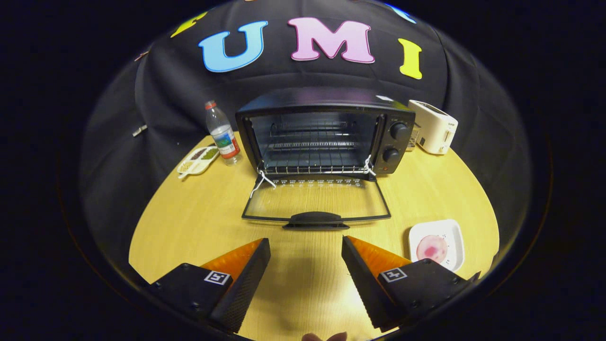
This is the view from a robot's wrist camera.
What's the camera's distance to the door handle @ column 315, row 220? Answer: Around 228mm.
Please tell me whether point column 188, row 118 or the round wooden table @ column 190, row 223 is farther from the camera. Answer: Point column 188, row 118.
Find the distance between the white toaster @ column 433, row 125 and the camera. Answer: Around 315mm.
distance from camera to the snack tray @ column 198, row 160? Answer: Around 414mm.
Kindly provide the distance between point column 395, row 185 and point column 354, row 190. Answer: Around 101mm.
